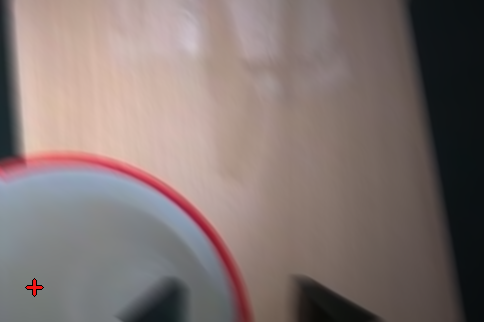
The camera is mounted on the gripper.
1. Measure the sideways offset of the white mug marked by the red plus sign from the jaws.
Left 6.2 cm
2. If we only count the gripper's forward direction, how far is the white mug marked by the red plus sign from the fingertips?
2.5 cm
